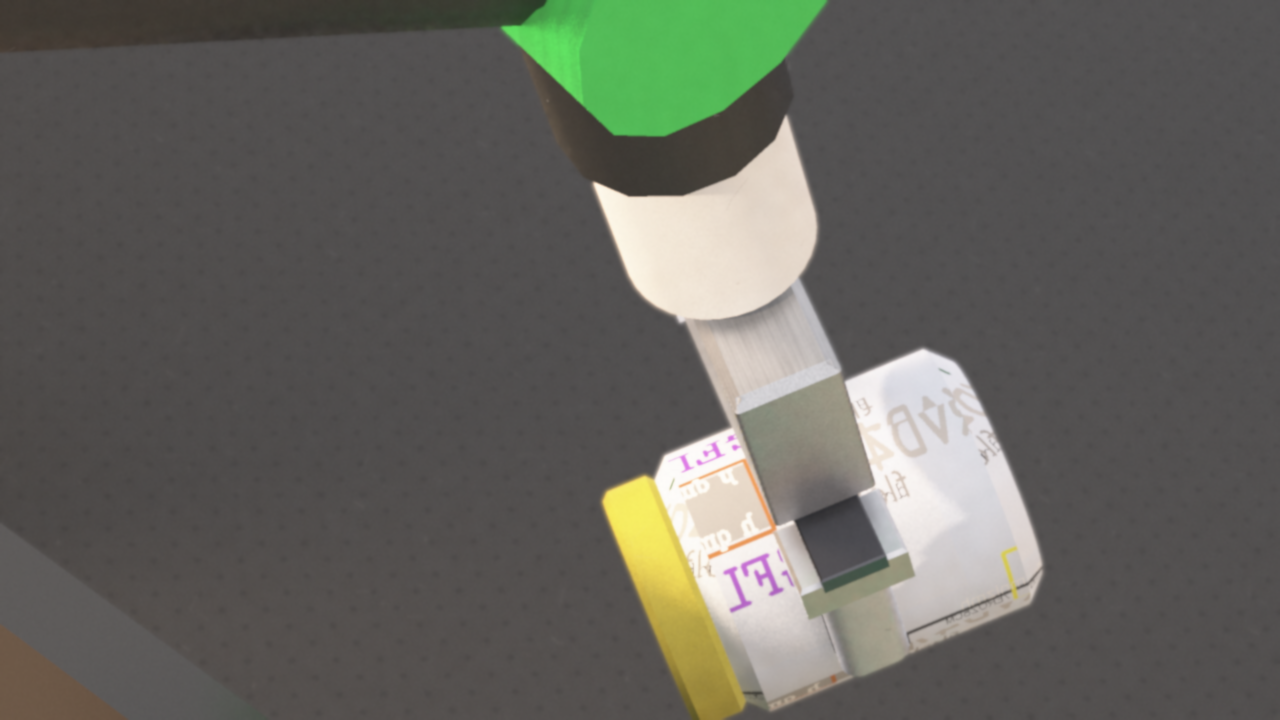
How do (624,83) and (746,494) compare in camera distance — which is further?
(746,494)

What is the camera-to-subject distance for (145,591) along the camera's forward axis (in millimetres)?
2130

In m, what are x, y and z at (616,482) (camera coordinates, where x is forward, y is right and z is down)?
(2.260, -0.017, 0.086)

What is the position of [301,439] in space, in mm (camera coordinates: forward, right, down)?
(2245, -236, 55)

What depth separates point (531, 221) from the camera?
2434 millimetres

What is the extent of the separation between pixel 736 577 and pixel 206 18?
0.313 metres

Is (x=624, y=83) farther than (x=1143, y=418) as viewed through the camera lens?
No

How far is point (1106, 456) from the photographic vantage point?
234.8 cm

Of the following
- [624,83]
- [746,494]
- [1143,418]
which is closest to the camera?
[624,83]

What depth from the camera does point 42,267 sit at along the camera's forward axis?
2.326m

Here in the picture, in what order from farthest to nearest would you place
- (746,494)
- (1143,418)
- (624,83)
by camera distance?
(1143,418) > (746,494) > (624,83)

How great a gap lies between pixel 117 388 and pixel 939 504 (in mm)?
1496

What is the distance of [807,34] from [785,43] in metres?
1.995

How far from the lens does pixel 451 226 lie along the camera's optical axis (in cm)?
241.8

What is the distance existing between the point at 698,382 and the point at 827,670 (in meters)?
1.501

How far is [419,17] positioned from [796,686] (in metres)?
0.300

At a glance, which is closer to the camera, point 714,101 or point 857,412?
point 714,101

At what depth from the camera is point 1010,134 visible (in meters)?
2.587

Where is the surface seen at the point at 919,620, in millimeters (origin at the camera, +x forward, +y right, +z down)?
(837, 73, 68)

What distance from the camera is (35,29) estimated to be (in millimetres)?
523

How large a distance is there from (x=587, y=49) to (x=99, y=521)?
1.602m

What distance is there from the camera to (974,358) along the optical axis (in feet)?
7.874

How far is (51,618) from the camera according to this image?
0.680m
